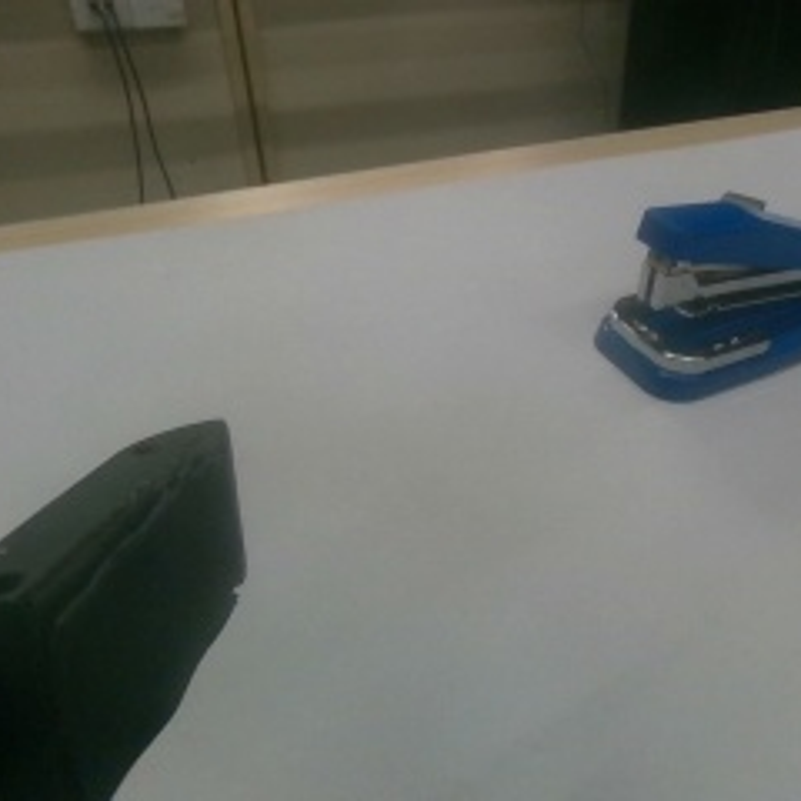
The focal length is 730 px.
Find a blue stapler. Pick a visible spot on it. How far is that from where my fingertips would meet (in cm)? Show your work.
Where the fingertips would meet: pixel (566, 449), depth ≈ 11.4 cm
Blue stapler: pixel (755, 295), depth ≈ 28.9 cm
Ahead = object depth − fingertip depth = 28.9 − 11.4 = 17.5 cm
Right of the fingertips ≈ 9.1 cm
Down from the fingertips ≈ -5.0 cm
Straight-line distance = √(ahead² + right² + down²) = √(17.5² + 9.1² + (-5.0)²) = 20.3 cm
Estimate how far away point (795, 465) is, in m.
0.246
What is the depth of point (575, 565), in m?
0.210
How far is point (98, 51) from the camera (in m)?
1.204
